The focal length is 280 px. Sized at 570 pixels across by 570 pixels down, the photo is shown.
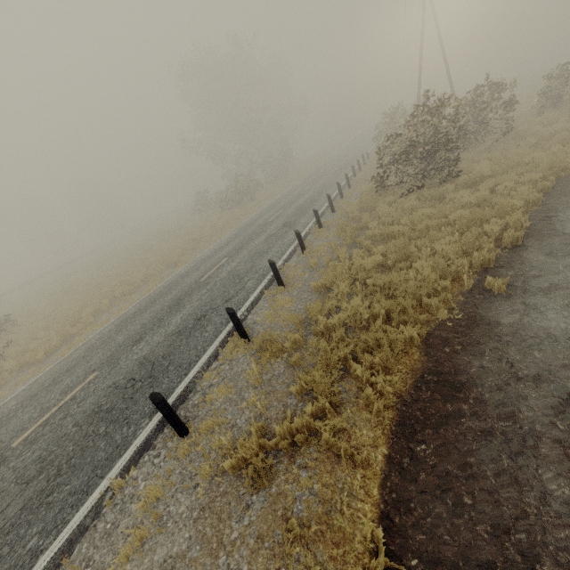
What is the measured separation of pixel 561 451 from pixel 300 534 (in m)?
3.21

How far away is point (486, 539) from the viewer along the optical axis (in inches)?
115

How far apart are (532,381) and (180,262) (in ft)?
57.6

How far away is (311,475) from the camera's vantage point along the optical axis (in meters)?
3.90

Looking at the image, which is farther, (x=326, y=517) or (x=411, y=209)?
(x=411, y=209)

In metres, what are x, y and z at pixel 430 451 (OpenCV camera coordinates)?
(1.94, 2.22, 3.79)

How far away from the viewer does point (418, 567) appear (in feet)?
9.56

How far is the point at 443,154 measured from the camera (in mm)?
11539

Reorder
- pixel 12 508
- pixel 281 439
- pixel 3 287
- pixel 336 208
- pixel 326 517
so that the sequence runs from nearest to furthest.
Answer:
pixel 326 517
pixel 281 439
pixel 12 508
pixel 336 208
pixel 3 287

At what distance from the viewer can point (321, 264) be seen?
9852 mm

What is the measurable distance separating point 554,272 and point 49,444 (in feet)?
36.8

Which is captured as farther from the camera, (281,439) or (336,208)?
(336,208)

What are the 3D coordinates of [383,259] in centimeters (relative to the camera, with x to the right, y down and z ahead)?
(290, -75, 840)

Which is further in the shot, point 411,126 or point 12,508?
point 411,126

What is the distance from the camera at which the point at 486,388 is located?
427cm

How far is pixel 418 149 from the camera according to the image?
1160cm

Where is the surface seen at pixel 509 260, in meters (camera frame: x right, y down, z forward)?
(5.28, -0.57, 6.69)

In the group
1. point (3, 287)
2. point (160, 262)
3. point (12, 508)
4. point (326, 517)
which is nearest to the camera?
point (326, 517)

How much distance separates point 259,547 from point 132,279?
696 inches

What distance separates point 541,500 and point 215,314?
7744 mm

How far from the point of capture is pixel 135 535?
153 inches
